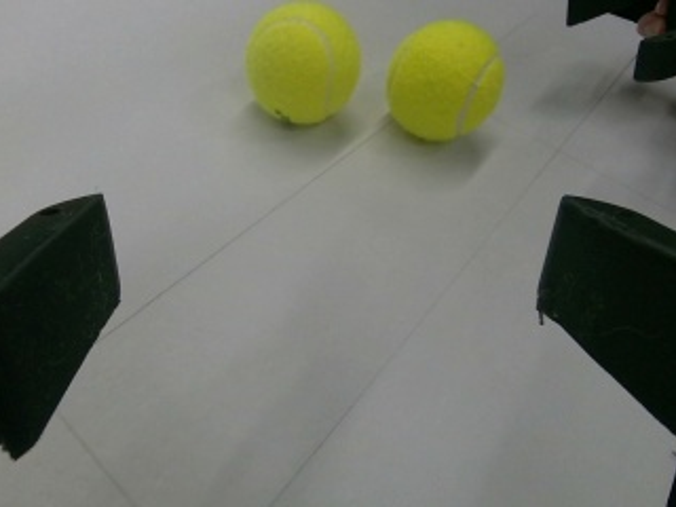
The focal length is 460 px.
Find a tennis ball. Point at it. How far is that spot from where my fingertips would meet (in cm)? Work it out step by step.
Where the fingertips would meet: at (319, 233), depth: about 10.8 cm
Tennis ball: at (305, 55), depth: about 23.7 cm
Forward = object depth - fingertip depth = 23.7 - 10.8 = 12.9 cm
Right of the fingertips: about -0.2 cm
Down from the fingertips: about -9.8 cm
Total distance = sqrt(forward^2 + right^2 + down^2) = sqrt(12.9^2 + (-0.2)^2 + (-9.8)^2) = 16.2 cm
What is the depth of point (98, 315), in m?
0.087
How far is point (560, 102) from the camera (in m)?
0.338
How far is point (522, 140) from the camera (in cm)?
30.1
